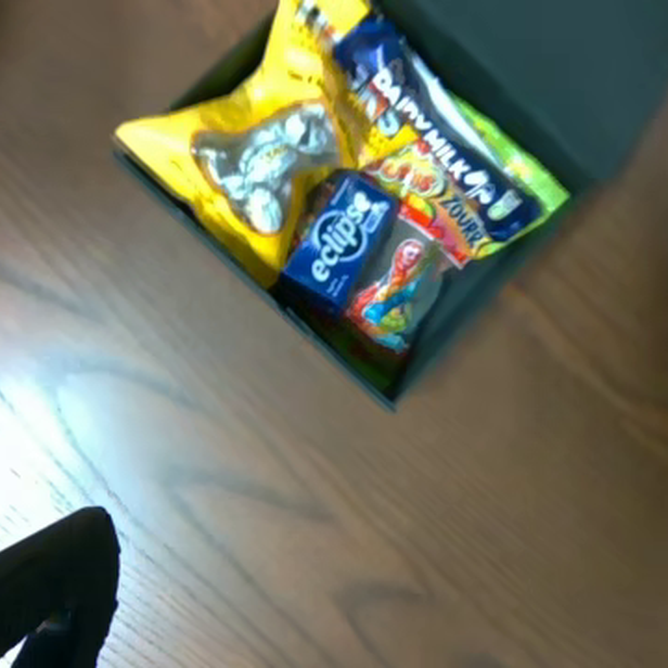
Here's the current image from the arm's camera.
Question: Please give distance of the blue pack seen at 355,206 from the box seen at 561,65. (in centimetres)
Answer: about 15.3 centimetres

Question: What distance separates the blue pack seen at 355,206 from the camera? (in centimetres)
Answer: about 35.0 centimetres

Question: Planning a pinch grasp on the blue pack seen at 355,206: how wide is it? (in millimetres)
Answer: about 39 millimetres

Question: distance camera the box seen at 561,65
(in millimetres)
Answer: about 364 millimetres

